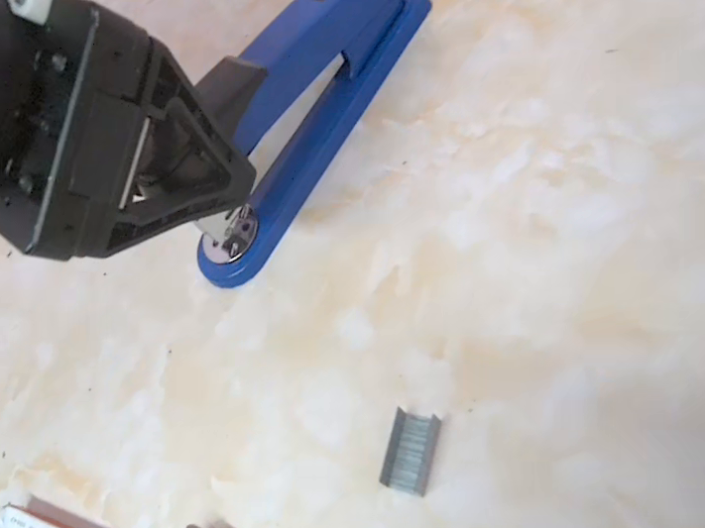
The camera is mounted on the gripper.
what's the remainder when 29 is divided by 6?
5
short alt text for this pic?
Blue stapler and metal strip on marbled surface
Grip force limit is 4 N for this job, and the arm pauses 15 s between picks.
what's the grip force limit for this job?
The grip force limit is 4 N.
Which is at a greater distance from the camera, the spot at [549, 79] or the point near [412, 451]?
the spot at [549, 79]
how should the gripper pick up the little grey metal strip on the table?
Pinch it lightly across its long sides so it doesn't bend or break apart.
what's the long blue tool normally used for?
It's normally used for fastening sheets of paper together.
